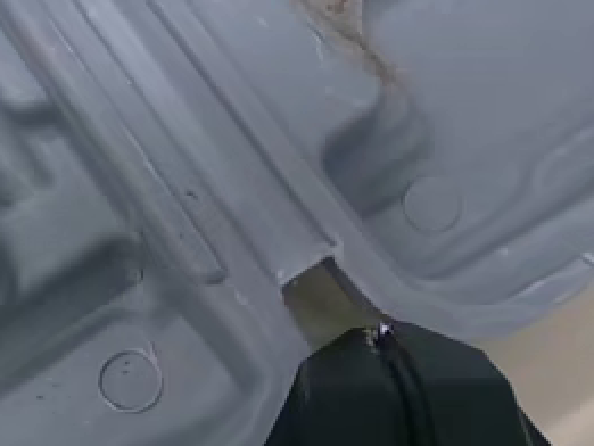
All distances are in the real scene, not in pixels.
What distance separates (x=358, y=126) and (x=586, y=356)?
0.151ft

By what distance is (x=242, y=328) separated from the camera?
0.107 metres

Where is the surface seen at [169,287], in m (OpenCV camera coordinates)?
(-0.016, 0.008, 0.114)

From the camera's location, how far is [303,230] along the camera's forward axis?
110mm

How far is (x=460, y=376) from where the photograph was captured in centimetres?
7.7

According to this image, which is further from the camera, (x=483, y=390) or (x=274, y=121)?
(x=274, y=121)

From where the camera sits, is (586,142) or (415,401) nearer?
(415,401)

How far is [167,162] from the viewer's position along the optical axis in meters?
0.112

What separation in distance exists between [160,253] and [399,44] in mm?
51

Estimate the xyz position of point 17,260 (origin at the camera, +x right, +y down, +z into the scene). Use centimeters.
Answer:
(-3.5, 0.5, 11.0)

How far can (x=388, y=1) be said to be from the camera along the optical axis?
13.8 cm

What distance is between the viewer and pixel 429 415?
71mm

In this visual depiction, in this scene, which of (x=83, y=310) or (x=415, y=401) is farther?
(x=83, y=310)

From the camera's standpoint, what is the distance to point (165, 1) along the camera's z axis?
0.393ft

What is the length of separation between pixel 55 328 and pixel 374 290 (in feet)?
0.136

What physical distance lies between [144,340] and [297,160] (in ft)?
0.099

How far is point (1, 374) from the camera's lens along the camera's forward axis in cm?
11.3

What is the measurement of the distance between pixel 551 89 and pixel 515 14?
14 mm

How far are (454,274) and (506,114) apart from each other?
0.090 feet

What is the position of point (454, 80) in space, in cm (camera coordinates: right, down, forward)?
(2.3, -2.1, 13.3)

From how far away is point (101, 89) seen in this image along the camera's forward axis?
0.114m
